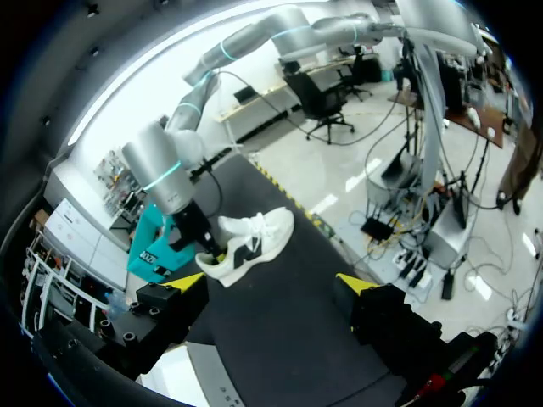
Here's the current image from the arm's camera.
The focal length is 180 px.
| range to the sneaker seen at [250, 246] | 44.3 cm |
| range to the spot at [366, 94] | 264.7 cm |
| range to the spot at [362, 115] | 217.6 cm |
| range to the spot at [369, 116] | 208.7 cm |
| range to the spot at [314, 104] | 177.3 cm |
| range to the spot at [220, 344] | 35.3 cm |
